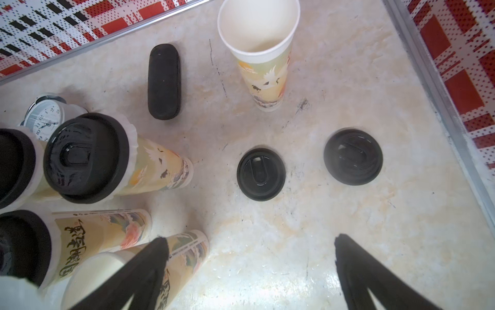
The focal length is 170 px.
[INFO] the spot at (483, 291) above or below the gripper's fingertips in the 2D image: below
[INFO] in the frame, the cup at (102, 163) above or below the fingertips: above
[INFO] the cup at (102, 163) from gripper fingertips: 17 centimeters
